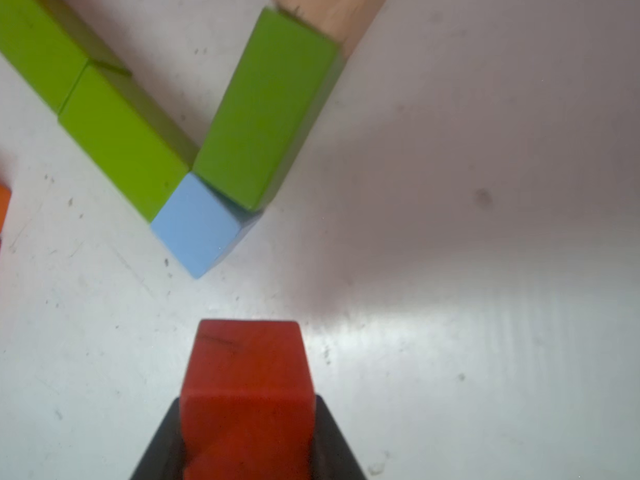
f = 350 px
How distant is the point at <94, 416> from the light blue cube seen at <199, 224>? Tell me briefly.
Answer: 15.3 cm
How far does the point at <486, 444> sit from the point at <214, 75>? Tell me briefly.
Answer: I'd say 19.2 cm.
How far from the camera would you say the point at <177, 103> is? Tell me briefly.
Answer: I'd estimate 15.4 cm.
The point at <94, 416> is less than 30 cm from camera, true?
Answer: yes
